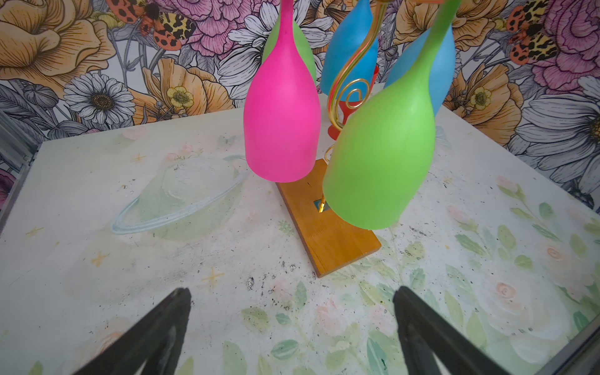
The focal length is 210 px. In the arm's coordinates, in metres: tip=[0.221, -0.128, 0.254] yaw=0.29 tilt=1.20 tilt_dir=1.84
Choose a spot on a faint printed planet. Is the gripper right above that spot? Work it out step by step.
Faint printed planet: pixel (188, 199)
Spot straight below the gripper: (279, 356)
Offset right in the picture ≈ -0.186 m
Offset up in the picture ≈ 0.229 m
Picture right, in the arm's axes = (cos(yaw), sin(yaw)) = (cos(0.29), sin(0.29)) = (0.958, 0.286)
Picture up, in the arm's axes = (-sin(yaw), cos(yaw)) = (-0.286, 0.958)
Move = offset right × picture right + offset up × picture up = -0.186 × (0.958, 0.286) + 0.229 × (-0.286, 0.958) = (-0.244, 0.166) m
New position = tip + move = (0.221, -0.128) + (-0.244, 0.166) = (-0.023, 0.038) m
Length of the move = √((-0.244)² + 0.166²) = 0.295 m
Lined up (within 0.02 m)? 0.295 ≥ 0.02, so no
